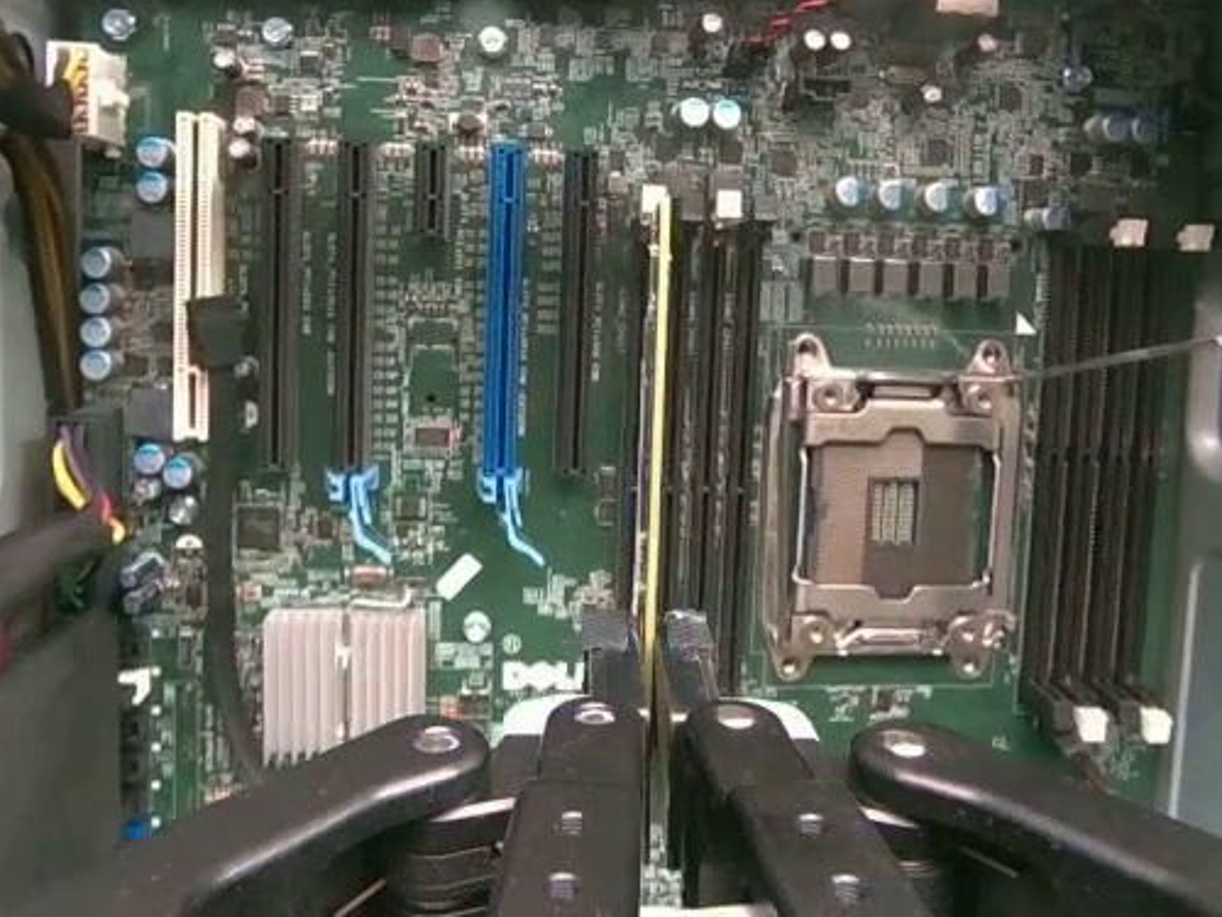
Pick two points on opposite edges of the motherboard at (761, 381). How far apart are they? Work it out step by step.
Real size ≈ 31.2 cm
Endpoints: (107, 402), (1176, 368)
Size in the image = √((1176 − 107)² + (402 − 368)²) = 1070 px
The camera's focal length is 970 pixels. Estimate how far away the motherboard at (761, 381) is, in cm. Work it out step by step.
Distance = focal length × real size ÷ size in the image = 970 × 31.2 ÷ 1070 = 28.3 cm
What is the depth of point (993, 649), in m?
0.290
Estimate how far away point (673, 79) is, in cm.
27.1
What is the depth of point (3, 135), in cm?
22.0
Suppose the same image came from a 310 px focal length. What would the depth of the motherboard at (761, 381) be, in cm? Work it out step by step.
Distance = focal length × real size ÷ size in the image = 310 × 31.2 ÷ 1070 = 9.0 cm
